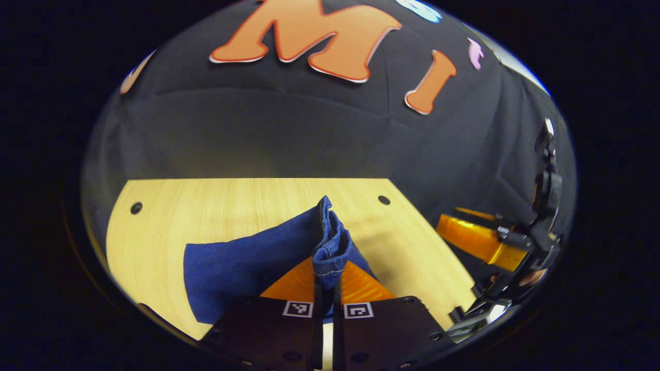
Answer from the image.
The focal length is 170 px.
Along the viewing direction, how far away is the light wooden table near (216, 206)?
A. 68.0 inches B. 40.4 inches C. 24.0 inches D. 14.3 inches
D
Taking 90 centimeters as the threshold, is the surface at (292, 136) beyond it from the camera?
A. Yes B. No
B
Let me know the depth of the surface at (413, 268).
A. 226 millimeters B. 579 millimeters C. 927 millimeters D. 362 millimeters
D
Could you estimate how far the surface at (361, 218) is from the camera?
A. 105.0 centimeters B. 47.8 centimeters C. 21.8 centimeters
B
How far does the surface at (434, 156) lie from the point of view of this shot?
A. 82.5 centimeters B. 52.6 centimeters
B
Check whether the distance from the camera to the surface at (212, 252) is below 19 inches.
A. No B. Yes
B
